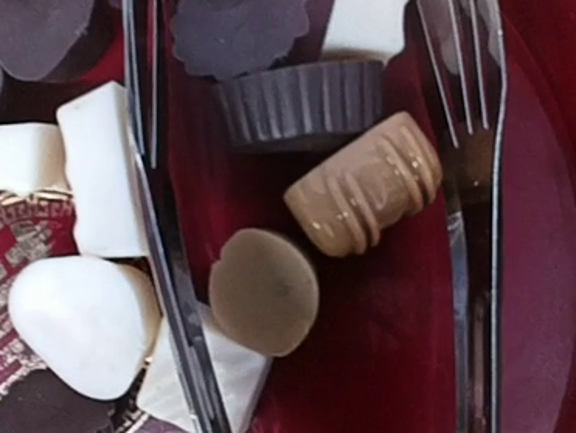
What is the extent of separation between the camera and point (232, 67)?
0.100 meters

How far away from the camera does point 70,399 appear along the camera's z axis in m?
0.108

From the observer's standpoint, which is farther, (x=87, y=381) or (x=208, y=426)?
(x=87, y=381)

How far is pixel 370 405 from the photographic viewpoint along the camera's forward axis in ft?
0.390

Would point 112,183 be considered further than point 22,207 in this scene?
No

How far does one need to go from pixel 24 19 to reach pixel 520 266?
13.1 centimetres

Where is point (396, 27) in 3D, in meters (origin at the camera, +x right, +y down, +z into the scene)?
(0.022, -0.039, 0.102)

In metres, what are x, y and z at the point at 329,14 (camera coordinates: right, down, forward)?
(0.009, -0.046, 0.115)

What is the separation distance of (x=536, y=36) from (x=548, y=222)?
4.5 cm

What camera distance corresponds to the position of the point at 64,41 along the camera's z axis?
106mm

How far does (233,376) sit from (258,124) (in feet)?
0.165

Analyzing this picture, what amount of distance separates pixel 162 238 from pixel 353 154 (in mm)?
40

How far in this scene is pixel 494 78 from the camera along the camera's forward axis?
84 millimetres

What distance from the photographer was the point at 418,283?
0.118m

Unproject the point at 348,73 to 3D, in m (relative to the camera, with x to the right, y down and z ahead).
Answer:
(0.011, -0.027, 0.099)

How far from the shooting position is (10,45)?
10.7cm

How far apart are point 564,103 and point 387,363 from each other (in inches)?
2.97

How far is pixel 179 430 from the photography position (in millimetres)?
121

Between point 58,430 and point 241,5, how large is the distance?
0.320 feet

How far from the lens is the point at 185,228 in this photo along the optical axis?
120 millimetres

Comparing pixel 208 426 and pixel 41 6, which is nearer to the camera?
pixel 208 426
